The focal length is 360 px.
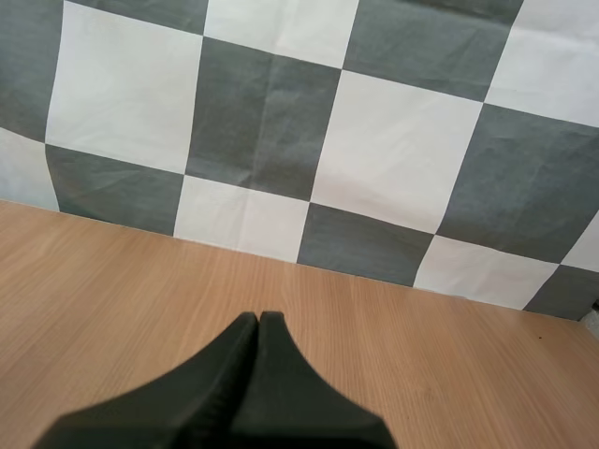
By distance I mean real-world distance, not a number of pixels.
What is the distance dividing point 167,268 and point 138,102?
0.640ft

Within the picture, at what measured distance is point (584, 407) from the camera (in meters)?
0.35

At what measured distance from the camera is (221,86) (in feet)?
1.34

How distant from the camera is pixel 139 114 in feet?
1.37

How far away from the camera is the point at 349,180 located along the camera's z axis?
430 mm

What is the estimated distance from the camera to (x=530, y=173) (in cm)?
39.8

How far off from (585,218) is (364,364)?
0.31 m

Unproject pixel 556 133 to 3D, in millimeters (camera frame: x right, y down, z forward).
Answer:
(270, -101, 381)

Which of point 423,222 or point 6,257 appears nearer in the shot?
point 6,257

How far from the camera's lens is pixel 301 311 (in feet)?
1.25

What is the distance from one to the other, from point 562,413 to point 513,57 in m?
0.35

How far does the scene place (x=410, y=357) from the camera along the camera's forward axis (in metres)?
0.36

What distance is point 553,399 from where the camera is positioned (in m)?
0.35

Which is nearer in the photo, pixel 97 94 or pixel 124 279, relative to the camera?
pixel 124 279

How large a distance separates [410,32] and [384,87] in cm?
5.9

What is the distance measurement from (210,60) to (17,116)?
0.23m

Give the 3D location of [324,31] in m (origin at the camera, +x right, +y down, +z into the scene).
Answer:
(0.024, -0.211, 0.386)

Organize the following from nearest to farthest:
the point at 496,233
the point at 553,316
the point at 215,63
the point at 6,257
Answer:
the point at 6,257 → the point at 215,63 → the point at 496,233 → the point at 553,316

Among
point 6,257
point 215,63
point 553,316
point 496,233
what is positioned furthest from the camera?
point 553,316

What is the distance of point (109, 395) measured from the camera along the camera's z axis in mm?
252

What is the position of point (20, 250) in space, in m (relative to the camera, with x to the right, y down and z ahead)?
(-0.283, 0.022, 0.361)

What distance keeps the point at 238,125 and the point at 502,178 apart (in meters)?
0.31
